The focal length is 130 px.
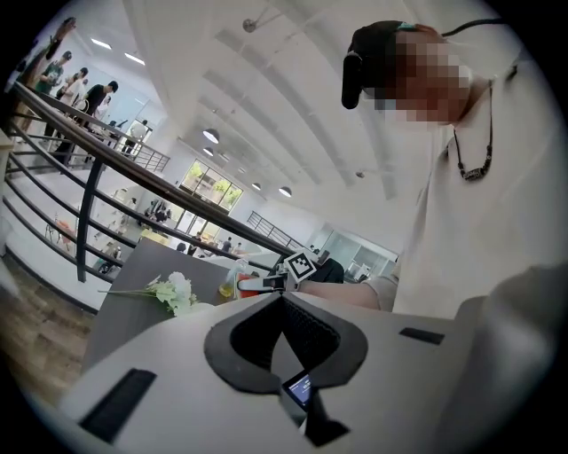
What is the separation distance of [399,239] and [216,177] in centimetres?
771.1

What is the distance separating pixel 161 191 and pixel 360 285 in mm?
893

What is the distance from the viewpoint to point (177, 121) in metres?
3.34

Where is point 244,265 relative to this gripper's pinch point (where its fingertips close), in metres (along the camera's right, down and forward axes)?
(-0.160, 0.106, 0.417)

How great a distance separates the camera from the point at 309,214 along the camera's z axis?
530.8 centimetres

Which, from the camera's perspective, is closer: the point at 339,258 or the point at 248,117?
the point at 248,117

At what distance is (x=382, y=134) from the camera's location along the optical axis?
74.16 inches

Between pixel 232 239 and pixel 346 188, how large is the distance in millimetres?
5357

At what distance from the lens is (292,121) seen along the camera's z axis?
3.01 meters

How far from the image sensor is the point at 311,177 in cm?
487.8

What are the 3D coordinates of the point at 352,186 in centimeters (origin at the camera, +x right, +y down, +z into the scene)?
(236.8, -134.0, 408.4)

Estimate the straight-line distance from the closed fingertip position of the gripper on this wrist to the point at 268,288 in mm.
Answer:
209

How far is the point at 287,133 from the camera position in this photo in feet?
11.82

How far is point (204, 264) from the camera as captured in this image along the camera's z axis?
64.5 cm

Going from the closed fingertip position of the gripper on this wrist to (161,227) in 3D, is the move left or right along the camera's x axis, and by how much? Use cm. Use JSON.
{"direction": "left", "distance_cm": 65.7}

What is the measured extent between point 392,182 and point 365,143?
48.93 inches

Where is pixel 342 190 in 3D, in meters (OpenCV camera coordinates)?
(2.194, -1.332, 4.559)

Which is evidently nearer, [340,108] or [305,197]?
[340,108]

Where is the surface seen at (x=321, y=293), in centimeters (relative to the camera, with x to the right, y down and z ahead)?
(10.0, 16.6, 30.8)

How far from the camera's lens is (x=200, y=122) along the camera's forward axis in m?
4.23

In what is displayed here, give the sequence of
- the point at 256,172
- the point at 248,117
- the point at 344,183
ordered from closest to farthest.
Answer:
the point at 248,117
the point at 344,183
the point at 256,172

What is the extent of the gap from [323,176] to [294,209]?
195.5 cm

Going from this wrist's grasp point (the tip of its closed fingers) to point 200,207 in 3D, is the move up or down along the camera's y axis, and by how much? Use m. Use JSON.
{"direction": "up", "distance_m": 0.160}

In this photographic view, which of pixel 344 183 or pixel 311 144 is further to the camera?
pixel 344 183

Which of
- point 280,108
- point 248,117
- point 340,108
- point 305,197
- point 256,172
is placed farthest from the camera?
point 256,172

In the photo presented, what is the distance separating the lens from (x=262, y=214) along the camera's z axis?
23.006 feet

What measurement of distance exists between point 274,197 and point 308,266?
6.63m
